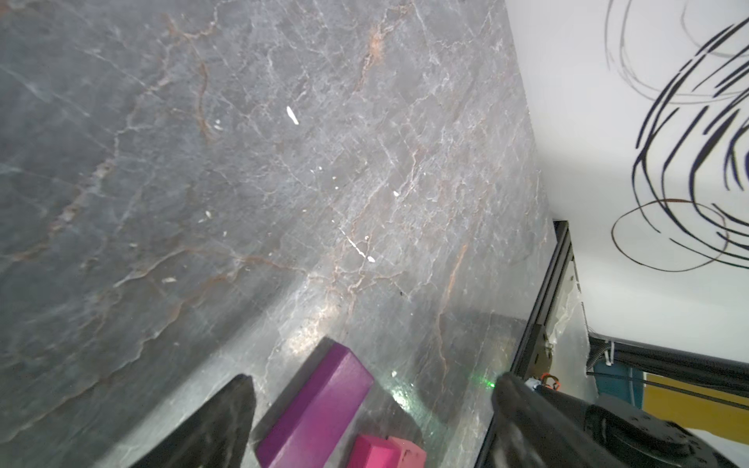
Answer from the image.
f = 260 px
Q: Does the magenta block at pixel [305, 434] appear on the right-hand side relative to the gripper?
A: nope
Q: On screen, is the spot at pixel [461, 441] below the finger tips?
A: Yep.
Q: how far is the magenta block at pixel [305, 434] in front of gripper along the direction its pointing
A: Something like 0.8 cm.
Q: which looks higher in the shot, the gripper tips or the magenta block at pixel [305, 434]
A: In the shot, the gripper tips appear higher than the magenta block at pixel [305, 434].
